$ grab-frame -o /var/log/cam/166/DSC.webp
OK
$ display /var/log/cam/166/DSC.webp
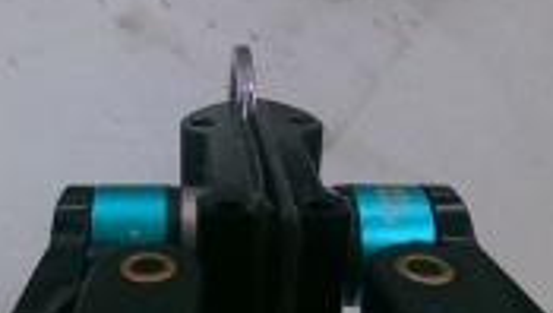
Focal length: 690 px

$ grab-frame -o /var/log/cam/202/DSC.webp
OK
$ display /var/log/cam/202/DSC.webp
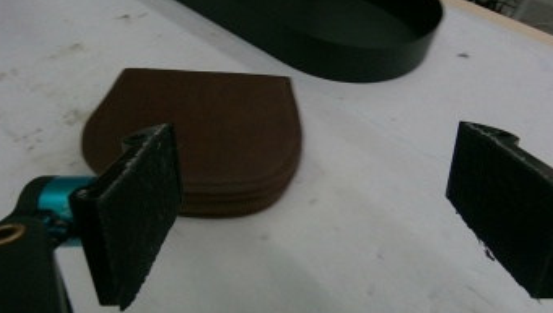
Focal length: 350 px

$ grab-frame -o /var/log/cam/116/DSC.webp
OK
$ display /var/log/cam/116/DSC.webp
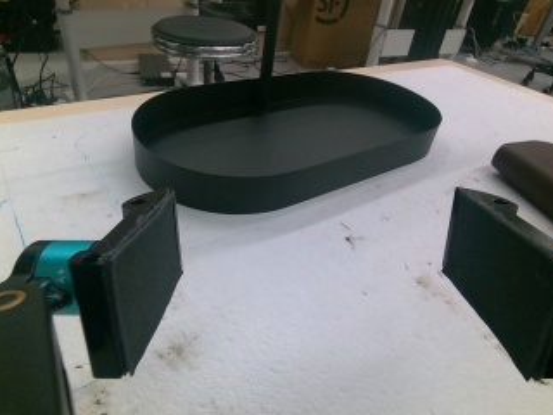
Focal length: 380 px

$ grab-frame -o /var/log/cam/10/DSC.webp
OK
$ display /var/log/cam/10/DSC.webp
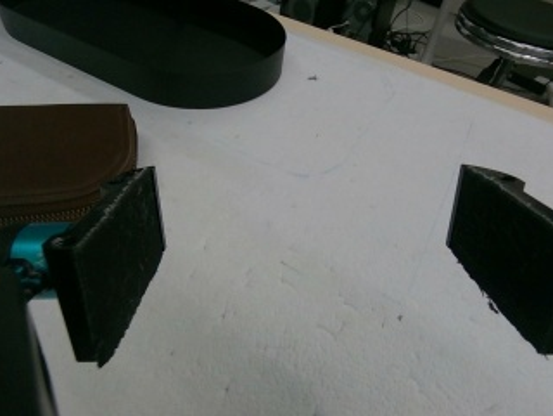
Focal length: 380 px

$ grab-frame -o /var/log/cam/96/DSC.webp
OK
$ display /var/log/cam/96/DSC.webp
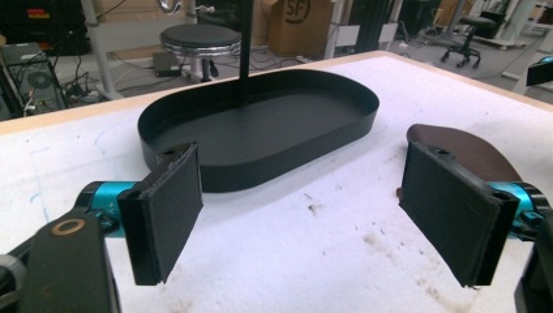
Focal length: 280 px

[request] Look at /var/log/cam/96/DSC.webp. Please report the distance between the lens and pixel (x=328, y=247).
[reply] 20.9 centimetres
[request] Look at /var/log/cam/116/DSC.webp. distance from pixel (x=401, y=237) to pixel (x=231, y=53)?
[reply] 95.9 centimetres
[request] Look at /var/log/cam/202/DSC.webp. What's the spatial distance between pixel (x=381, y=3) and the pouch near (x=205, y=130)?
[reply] 24.4 centimetres
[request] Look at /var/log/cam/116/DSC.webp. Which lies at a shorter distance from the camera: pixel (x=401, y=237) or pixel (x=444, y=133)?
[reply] Pixel (x=401, y=237)
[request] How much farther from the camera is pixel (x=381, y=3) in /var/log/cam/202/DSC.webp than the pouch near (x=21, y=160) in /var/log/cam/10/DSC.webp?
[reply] 13.5 centimetres
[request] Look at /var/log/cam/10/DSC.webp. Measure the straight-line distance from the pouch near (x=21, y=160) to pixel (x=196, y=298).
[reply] 11.7 centimetres
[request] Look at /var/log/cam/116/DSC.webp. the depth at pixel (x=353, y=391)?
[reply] 16.5 centimetres
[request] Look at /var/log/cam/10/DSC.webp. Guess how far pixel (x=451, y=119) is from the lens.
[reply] 31.5 centimetres
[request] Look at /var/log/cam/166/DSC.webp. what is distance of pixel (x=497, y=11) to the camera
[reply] 26.7 centimetres
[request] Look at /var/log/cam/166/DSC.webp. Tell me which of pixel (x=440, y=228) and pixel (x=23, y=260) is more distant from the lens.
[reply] Pixel (x=23, y=260)
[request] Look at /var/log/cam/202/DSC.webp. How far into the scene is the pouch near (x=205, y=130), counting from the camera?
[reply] 17.2 centimetres
